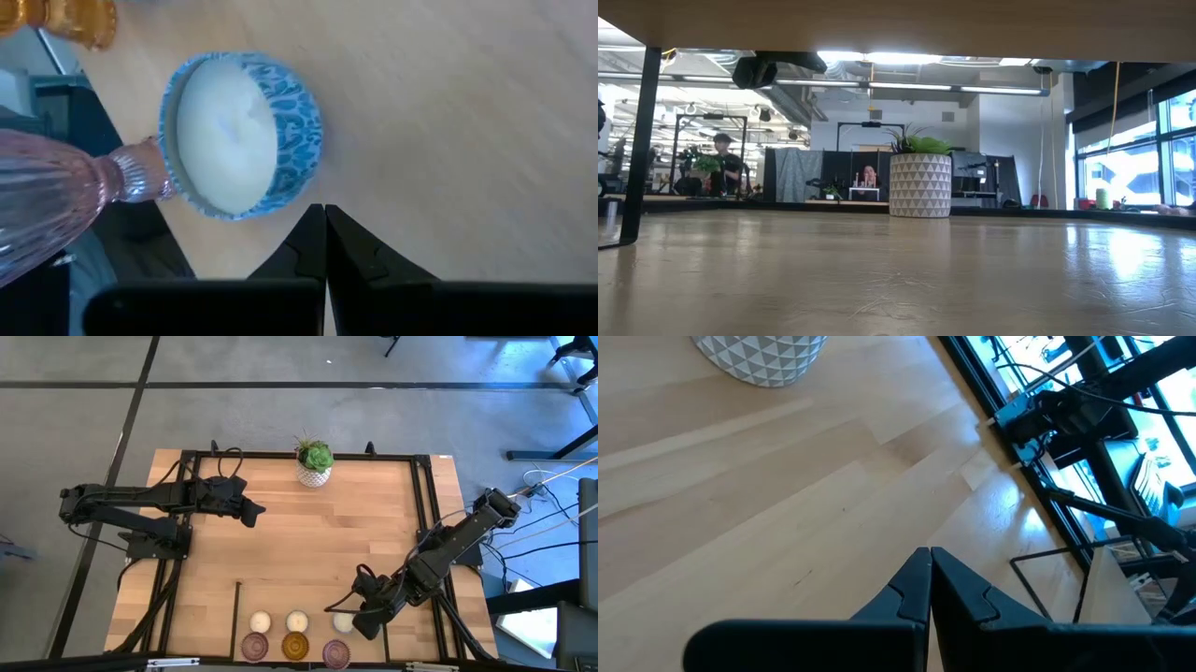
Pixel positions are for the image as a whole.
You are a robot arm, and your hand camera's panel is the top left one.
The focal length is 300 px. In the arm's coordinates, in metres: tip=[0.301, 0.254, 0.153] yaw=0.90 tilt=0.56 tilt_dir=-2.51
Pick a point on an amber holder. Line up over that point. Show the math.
Amber holder: at (70, 20)
Where the gripper would land: (344, 207)
Offset right in the picture ≈ -0.151 m
Offset up in the picture ≈ 0.084 m
Picture right, in the arm's axes = (cos(yaw), sin(yaw)) = (cos(0.90), sin(0.90)) = (0.622, 0.783)
Picture up, in the arm's axes = (-sin(yaw), cos(yaw)) = (-0.783, 0.622)
Move = offset right * picture right + offset up * picture up = -0.151 * (0.622, 0.783) + 0.084 * (-0.783, 0.622) = (-0.160, -0.066) m
Target = tip + move = (0.301, 0.254) + (-0.160, -0.066) = (0.141, 0.188) m
Length of the move = sqrt((-0.160)^2 + (-0.066)^2) = 0.173 m
Lined up before moving (within 0.02 m)? 0.173 >= 0.02, so no
